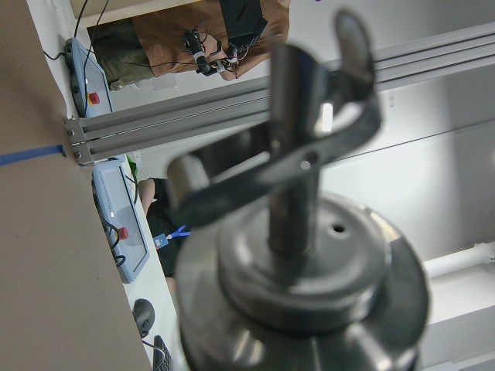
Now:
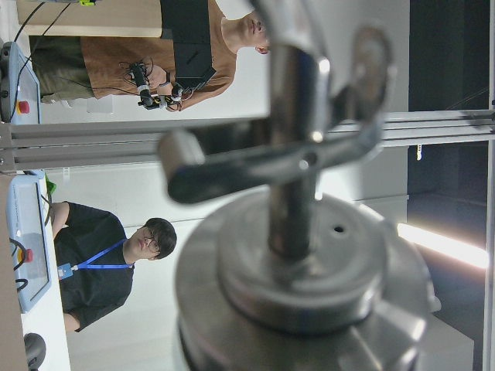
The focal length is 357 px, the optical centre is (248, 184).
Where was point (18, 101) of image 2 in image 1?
[89, 94]
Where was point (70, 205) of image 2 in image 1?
[155, 180]
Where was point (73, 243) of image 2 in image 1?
[164, 215]
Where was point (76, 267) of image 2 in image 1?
[170, 236]
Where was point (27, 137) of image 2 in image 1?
[96, 128]
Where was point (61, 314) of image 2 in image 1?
[163, 278]
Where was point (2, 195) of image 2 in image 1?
[87, 185]
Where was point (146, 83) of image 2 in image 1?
[201, 50]
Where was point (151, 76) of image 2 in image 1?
[205, 44]
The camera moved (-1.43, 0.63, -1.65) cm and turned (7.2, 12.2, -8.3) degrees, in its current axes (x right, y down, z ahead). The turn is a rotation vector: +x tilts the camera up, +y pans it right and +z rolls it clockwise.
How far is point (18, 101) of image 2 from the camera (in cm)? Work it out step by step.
Match in image 1: (89, 94)
Lens distortion: small
With the camera's turn undone = (89, 94) rotated by (-7.2, -12.2, 8.3) degrees = (7, 103)
Parallax in x = 7 - 18 = -11 px
Pixels from centre = 7 - 248 = -241 px
Depth = (focal length * move right - pixels from centre * move ahead) / parallax = (357 * (-1.43) - (-241) * (-1.65)) / (-11) = (-510.51 - 397.65) / (-11) = -908.16 / (-11) = 82.6 cm
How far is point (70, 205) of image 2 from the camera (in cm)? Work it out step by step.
Match in image 1: (155, 180)
Lens distortion: small
With the camera's turn undone = (155, 180) rotated by (-7.2, -12.2, 8.3) degrees = (66, 206)
Parallax in x = 66 - 70 = -4 px, too small to triangulate
Depth by eye ~ 165.6 cm
